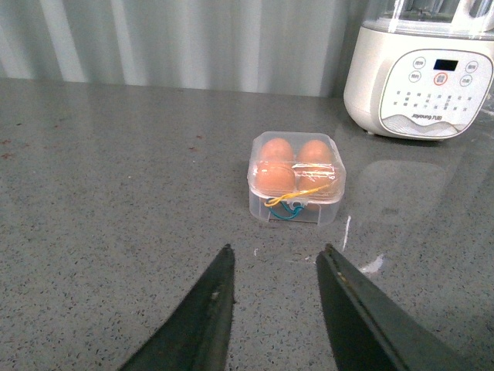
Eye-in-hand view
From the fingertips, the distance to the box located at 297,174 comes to 0.219 metres.
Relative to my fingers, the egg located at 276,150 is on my right.
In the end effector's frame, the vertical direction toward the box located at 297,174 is down.
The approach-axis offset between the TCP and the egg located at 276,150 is 0.245 metres.
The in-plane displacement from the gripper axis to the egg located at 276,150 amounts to 0.026 metres right and 0.065 metres down.
